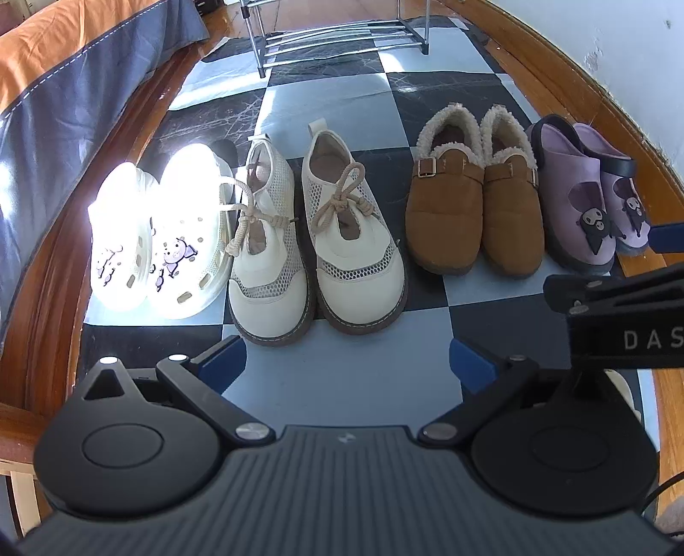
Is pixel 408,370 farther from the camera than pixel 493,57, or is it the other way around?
pixel 493,57
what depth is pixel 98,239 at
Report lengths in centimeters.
34.2
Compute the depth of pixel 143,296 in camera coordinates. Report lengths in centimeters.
36.5
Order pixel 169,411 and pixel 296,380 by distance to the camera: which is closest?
pixel 169,411
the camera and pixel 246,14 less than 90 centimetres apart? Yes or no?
Yes.
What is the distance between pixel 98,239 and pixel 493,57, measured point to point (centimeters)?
96.7
